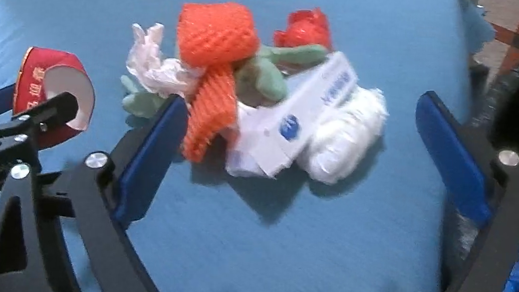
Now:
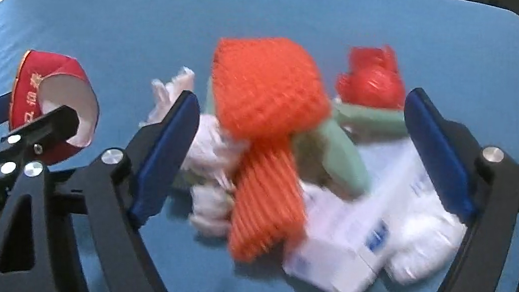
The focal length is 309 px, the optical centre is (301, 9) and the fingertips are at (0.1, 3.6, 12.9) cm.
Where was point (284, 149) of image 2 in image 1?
[227, 73]
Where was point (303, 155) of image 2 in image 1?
[245, 86]
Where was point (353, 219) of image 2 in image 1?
[272, 116]
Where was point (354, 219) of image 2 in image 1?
[273, 115]
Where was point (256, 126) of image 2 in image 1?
[205, 54]
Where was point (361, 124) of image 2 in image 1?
[289, 60]
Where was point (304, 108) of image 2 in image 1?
[241, 41]
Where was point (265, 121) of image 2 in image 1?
[211, 51]
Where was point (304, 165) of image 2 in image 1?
[247, 95]
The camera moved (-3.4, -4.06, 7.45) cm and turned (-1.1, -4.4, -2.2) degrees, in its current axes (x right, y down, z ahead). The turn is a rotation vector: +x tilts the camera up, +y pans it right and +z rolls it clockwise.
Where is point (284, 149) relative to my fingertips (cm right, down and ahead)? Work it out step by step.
Same point in image 1: (227, 73)
Lens distortion: too large to triangulate
Depth ≈ 17.7 cm
Right of the camera ≈ -1.1 cm
Down from the camera ≈ 8.6 cm
From the fingertips = (right, down, depth) - fingertips = (-1.1, 8.6, 17.7) - (0.1, 3.6, 12.9) = (-1.2, 5.0, 4.8) cm
Between the fingers? no
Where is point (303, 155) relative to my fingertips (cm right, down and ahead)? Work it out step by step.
Same point in image 1: (245, 86)
Lens distortion: too large to triangulate
Depth ≈ 19.1 cm
Right of the camera ≈ 0.1 cm
Down from the camera ≈ 9.8 cm
From the fingertips = (right, down, depth) - fingertips = (0.1, 9.8, 19.1) - (0.1, 3.6, 12.9) = (0.0, 6.2, 6.2) cm
Between the fingers? no
